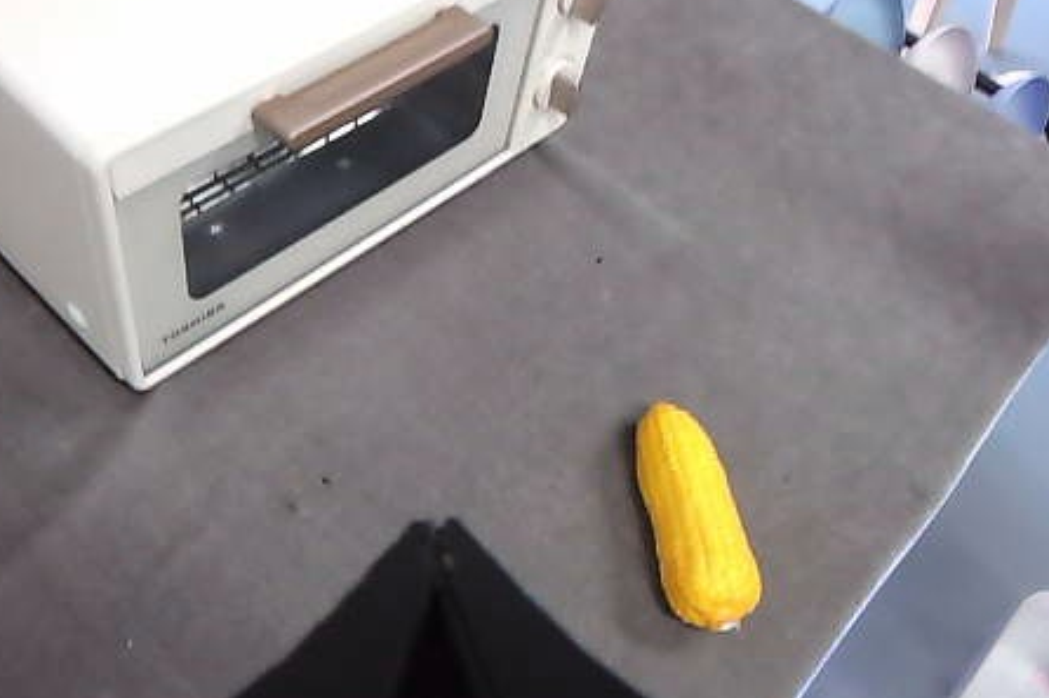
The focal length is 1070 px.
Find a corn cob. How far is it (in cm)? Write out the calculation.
Pixel: (695, 513)
Endpoints: (657, 402), (726, 632)
Size in pixels = √((726 - 657)² + (632 - 402)²) = 240 px
Actual size ≈ 13.1 cm
Distance = focal length · actual size / size in pixels = 1070 · 13.1 / 240 = 58.4 cm
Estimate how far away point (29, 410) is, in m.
0.586
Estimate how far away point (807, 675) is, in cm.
54.9
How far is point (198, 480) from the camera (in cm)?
57.2
